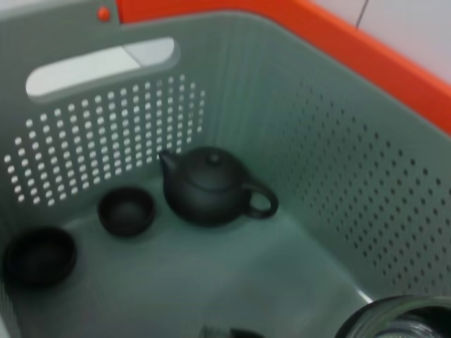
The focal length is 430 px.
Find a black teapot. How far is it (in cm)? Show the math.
Position in the image: (208, 188)
Edge pixels: (163, 190), (252, 179)
Span in pixels = √((252 - 163)² + (190 - 179)²) = 90 px
Real span ≈ 8.3 cm
Distance = focal length · real span / span in pixels = 430 · 8.3 / 90 = 39.7 cm
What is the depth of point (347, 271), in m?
0.37
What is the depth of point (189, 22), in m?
0.32
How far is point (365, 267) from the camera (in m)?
0.35
